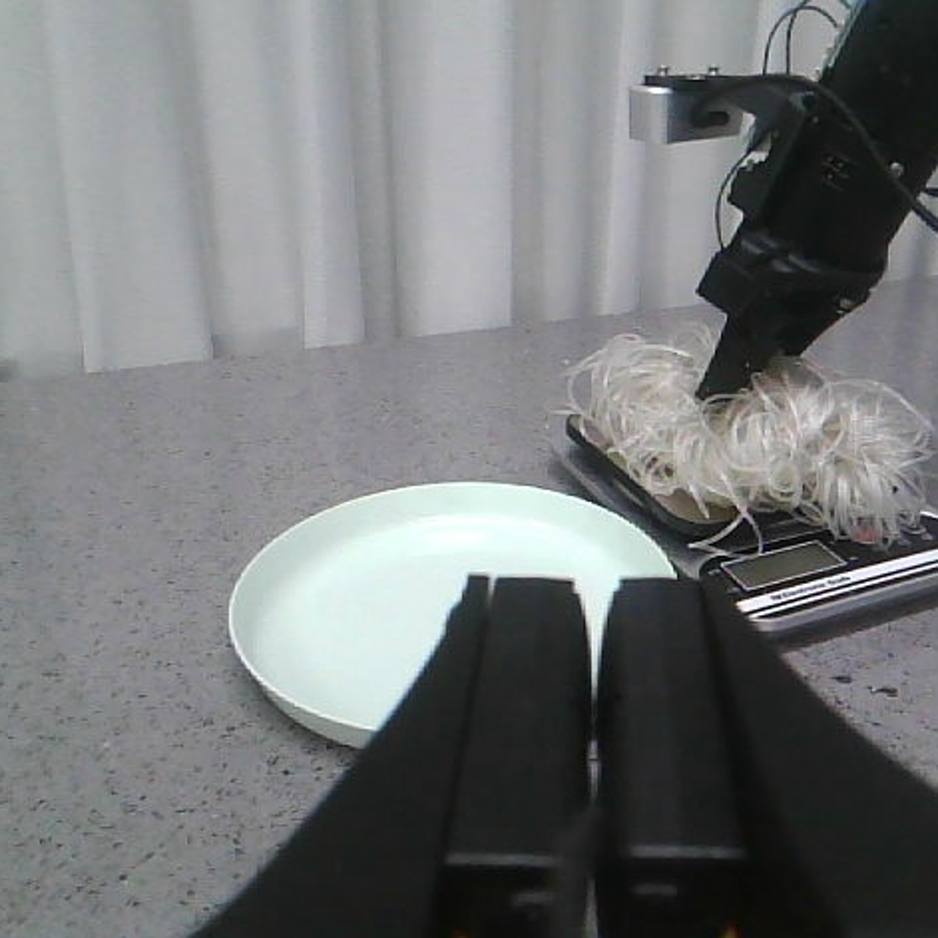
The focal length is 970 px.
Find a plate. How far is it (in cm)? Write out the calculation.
Location: (343, 602)
Opposite edges: (243, 662), (634, 525)
Size in pixels = sqrt((634 - 243)**2 + (662 - 525)**2) = 414 px
Physical size ~ 18.0 cm
Depth = focal length * physical size / size in pixels = 970 * 18.0 / 414 = 42.2 cm
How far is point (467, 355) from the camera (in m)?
0.753
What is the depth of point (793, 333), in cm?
44.0
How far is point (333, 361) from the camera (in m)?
0.725
